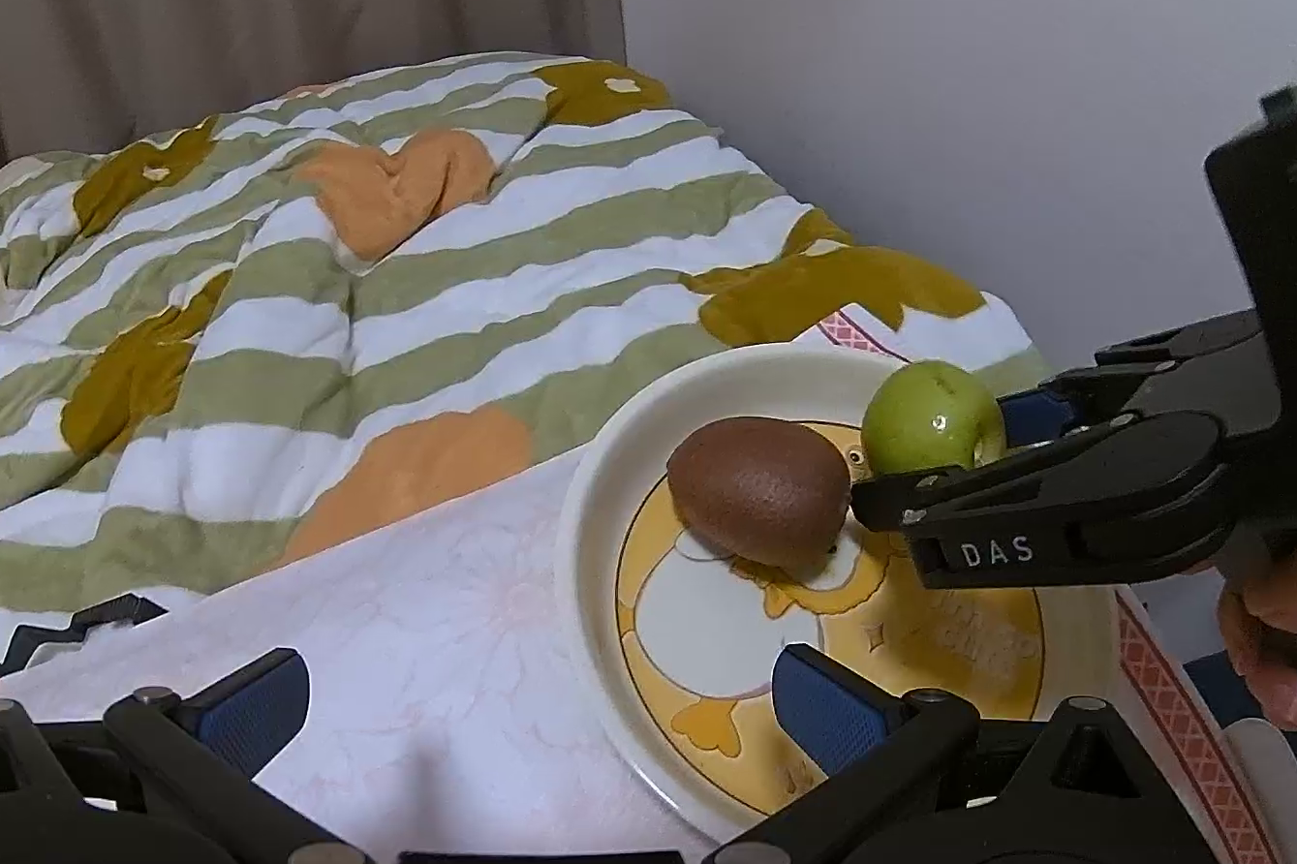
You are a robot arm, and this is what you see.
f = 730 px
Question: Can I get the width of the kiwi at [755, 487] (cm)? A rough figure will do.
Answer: To fit around the kiwi at [755, 487], the fingers should spread 6 cm.

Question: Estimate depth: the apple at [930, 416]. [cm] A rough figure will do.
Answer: From where the picture was taken, the apple at [930, 416] is about 21 cm away.

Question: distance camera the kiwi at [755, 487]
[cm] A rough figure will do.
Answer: In this image, the depth of the kiwi at [755, 487] is roughly 22 cm.

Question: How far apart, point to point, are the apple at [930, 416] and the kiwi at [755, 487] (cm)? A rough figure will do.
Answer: The apple at [930, 416] and the kiwi at [755, 487] sit about 6 cm from each other.

